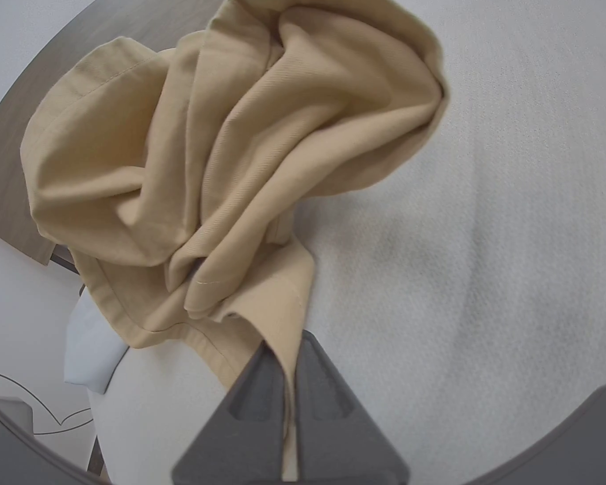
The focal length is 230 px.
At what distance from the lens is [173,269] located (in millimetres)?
98

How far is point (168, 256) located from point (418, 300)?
0.11 metres

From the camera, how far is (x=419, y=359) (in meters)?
0.07

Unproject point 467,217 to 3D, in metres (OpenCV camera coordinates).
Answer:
(0.062, -0.008, 0.076)

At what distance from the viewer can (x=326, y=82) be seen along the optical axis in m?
0.06

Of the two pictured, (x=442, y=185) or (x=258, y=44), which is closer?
(x=258, y=44)

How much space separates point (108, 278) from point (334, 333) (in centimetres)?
11.6

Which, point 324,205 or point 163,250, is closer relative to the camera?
point 163,250

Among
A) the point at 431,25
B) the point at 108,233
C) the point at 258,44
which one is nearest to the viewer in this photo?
the point at 258,44

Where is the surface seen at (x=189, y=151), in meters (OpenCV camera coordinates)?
(-0.041, -0.032, 0.071)

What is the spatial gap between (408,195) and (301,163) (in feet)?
0.18

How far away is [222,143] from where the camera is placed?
0.221 feet

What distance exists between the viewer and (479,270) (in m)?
0.07

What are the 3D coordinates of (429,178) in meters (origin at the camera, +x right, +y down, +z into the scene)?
(0.055, -0.026, 0.090)

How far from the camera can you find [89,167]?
7.1cm

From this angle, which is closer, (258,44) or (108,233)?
(258,44)

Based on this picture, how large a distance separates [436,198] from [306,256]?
60mm

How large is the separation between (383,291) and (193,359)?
0.11 meters

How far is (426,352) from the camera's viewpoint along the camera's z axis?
69 mm

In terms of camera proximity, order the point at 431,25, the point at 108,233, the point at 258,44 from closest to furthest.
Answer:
the point at 258,44 < the point at 108,233 < the point at 431,25

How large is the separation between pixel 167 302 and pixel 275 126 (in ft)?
0.34

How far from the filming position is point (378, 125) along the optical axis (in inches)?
2.34

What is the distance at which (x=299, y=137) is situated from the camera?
6.7 centimetres
